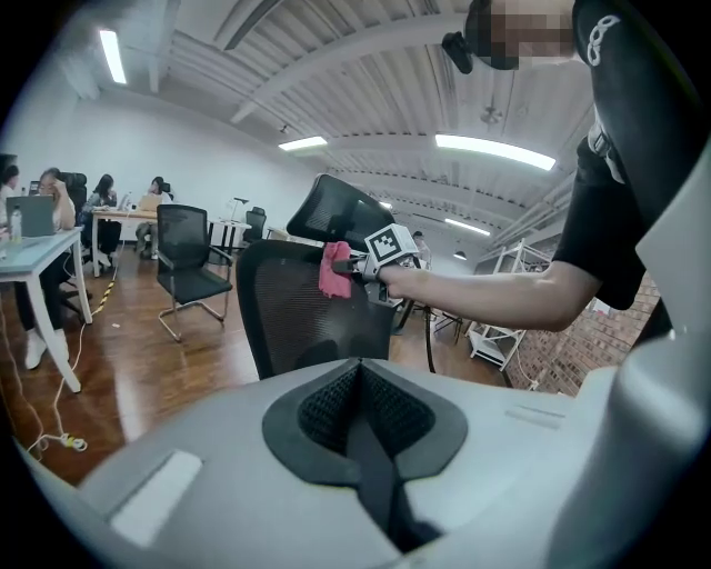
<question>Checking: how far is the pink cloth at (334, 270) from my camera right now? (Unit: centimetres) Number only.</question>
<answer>40</answer>
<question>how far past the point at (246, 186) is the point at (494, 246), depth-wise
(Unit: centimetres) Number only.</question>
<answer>96</answer>
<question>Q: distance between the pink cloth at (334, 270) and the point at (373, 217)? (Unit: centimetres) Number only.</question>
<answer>19</answer>
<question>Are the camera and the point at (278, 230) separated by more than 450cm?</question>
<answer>no</answer>
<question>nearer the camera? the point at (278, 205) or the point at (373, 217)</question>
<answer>point at (373, 217)</answer>
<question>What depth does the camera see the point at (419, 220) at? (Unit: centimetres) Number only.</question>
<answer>458</answer>
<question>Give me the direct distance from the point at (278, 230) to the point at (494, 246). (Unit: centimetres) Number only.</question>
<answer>549</answer>
